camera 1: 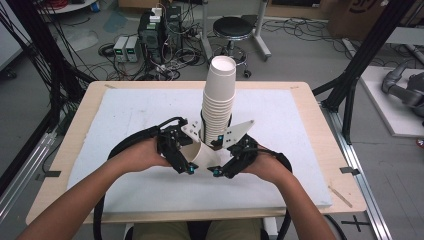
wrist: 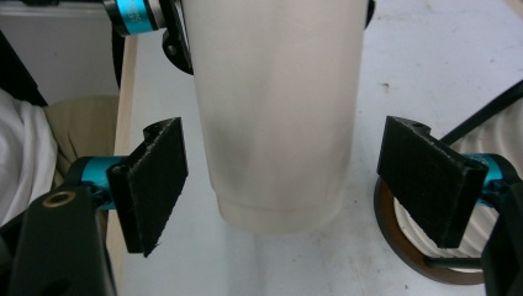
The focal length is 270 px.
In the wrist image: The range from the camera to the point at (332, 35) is 8.3 cm.
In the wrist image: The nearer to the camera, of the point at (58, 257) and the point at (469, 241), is the point at (58, 257).
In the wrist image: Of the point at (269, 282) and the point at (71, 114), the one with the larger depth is the point at (71, 114).
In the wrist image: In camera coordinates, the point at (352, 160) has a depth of 24.0 cm.
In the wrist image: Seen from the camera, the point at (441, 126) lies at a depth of 26.8 cm.
